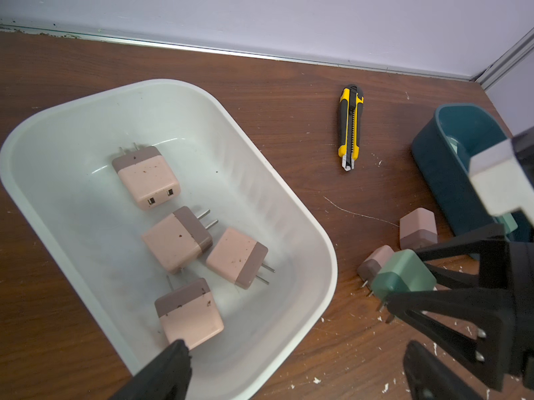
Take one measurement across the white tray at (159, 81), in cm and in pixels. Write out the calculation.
Real size ~ 24.7 cm
Opposite edges: (87, 96), (275, 371)
Size in pixels = sqrt((275 - 87)**2 + (371 - 96)**2) = 333 px
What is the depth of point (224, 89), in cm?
31.6
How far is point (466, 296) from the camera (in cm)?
14.3
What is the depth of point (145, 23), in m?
0.307
